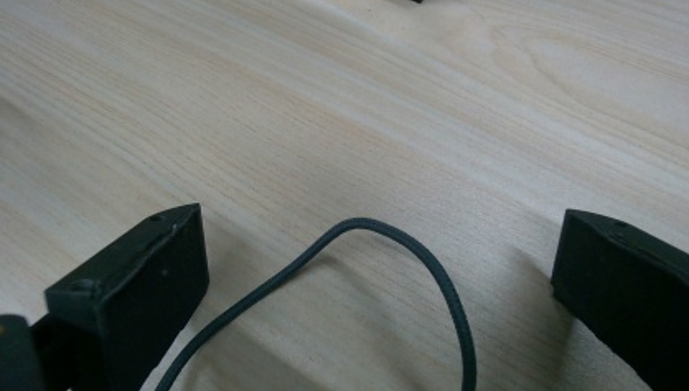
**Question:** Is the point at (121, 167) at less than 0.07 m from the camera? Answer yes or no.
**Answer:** No.

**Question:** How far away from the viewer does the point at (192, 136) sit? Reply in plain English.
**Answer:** The scene depth at the point at (192, 136) is 0.121 m.

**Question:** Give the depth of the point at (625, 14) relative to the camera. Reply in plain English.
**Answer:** The point at (625, 14) appears at a camera distance of 0.149 m.

